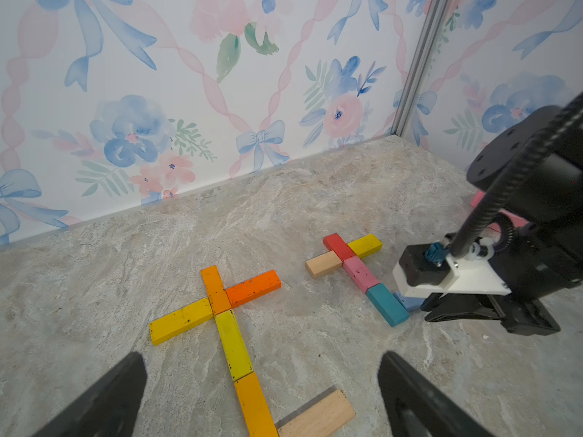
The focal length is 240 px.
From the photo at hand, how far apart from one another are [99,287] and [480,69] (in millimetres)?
960

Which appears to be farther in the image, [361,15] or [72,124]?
[361,15]

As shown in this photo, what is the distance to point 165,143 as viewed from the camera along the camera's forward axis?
1.727 ft

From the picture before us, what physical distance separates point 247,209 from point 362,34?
1.653ft

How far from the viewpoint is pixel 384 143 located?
2.660 ft

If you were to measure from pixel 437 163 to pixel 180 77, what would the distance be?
0.685 m

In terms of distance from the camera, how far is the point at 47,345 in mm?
316

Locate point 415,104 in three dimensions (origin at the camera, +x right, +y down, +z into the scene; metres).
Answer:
(0.386, -0.339, 0.833)

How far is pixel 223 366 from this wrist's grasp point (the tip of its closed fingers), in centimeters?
27.7

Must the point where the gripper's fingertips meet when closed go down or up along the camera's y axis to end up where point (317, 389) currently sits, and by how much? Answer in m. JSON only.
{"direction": "down", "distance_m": 0.152}

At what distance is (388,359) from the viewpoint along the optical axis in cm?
9.3

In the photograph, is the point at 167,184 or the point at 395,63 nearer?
the point at 167,184

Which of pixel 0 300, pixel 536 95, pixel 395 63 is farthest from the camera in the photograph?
pixel 395 63

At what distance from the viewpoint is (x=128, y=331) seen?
1.118 feet

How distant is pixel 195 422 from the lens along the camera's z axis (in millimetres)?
276

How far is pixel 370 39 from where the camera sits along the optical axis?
2.164 feet

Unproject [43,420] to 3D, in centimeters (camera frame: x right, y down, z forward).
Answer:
(-30.1, 22.9, 26.0)

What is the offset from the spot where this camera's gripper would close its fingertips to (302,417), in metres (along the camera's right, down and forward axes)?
(0.023, 0.162, 0.187)

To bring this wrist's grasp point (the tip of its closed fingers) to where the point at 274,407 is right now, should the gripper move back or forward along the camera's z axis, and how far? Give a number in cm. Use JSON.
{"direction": "forward", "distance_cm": 20.2}

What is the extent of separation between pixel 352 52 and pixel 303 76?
14.8cm

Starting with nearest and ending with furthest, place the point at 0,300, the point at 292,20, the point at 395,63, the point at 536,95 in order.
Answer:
the point at 0,300 < the point at 292,20 < the point at 536,95 < the point at 395,63

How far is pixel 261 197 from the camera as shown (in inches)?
22.92

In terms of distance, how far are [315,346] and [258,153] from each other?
1.574 ft

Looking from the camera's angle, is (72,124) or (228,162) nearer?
(72,124)

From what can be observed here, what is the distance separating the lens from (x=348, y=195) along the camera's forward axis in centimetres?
60.8

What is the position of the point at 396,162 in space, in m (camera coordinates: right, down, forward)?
(0.289, -0.146, 0.727)

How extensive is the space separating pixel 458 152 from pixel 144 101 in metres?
0.830
